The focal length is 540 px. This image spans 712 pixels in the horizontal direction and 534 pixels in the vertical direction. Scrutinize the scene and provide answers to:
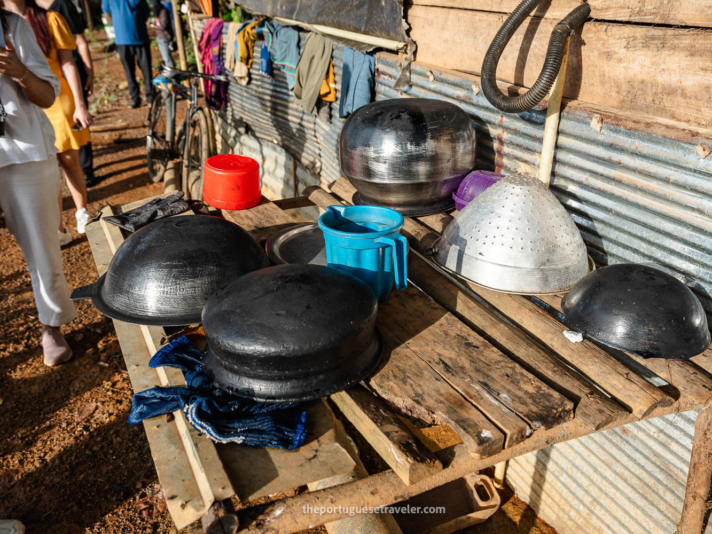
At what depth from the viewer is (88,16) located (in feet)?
61.2

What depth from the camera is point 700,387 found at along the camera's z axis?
1.76m

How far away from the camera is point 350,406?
1796 mm

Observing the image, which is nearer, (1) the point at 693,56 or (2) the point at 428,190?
(1) the point at 693,56

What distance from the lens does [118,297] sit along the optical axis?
2147mm

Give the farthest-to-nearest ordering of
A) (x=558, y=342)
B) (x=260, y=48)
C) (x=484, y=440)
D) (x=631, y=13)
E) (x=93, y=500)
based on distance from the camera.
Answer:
(x=260, y=48) → (x=93, y=500) → (x=631, y=13) → (x=558, y=342) → (x=484, y=440)

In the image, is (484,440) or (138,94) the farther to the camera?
(138,94)

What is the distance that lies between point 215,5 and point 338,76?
182 inches

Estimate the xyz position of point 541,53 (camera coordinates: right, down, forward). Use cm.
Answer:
(99, -114, 286)

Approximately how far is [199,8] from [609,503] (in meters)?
9.71

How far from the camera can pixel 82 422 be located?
405cm

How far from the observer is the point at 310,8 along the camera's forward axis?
5.39 meters

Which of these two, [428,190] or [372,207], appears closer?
[372,207]

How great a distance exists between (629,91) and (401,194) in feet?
3.82

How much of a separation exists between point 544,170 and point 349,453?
184 centimetres

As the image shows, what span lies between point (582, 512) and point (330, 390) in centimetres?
229

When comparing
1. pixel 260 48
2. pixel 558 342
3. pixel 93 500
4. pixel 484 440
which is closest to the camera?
pixel 484 440

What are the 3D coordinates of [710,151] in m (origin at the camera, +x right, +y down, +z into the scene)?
(1.39, -0.45, 2.08)

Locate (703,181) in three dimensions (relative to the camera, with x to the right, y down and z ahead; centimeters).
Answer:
(139, -34, 213)

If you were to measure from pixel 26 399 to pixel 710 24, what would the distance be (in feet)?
16.0

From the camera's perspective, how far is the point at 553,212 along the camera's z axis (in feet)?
7.33

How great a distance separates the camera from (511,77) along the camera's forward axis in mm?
3120

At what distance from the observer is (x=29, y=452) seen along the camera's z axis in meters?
3.79
